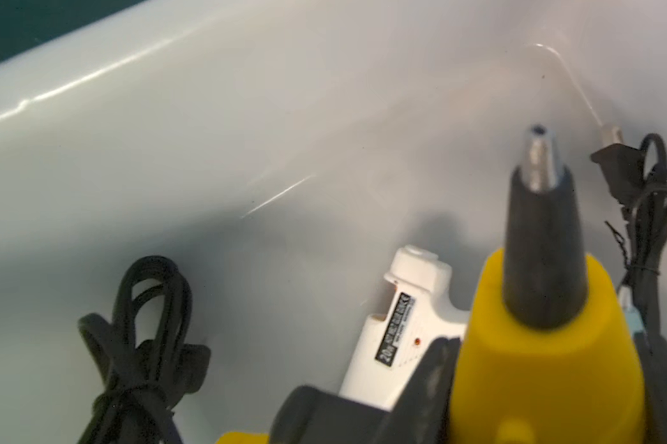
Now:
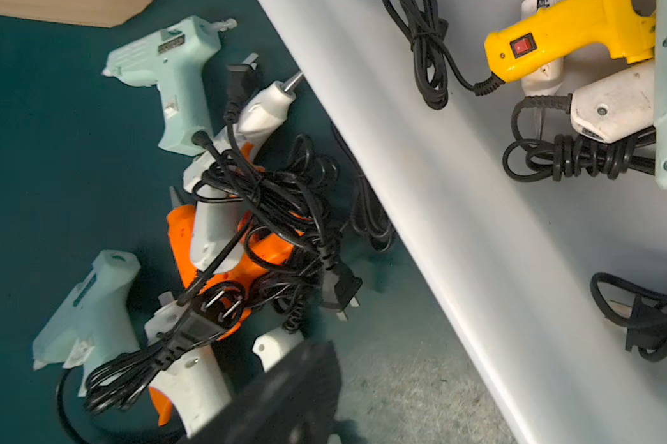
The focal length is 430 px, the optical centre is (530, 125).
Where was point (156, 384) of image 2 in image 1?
out of view
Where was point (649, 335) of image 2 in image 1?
out of view
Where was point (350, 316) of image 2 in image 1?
out of view
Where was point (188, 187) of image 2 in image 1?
out of view
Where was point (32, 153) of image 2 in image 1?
out of view
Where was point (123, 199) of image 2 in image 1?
out of view
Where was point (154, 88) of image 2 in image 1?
out of view
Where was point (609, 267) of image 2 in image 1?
out of view
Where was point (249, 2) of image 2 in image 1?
out of view
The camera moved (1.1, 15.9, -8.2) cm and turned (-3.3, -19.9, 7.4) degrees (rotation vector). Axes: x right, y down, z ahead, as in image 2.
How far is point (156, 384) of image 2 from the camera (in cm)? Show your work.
In image 1: out of view, so can't triangulate
Depth ≈ 30.5 cm
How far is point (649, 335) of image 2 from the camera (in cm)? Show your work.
In image 1: out of view, so can't triangulate
Depth ≈ 24.9 cm
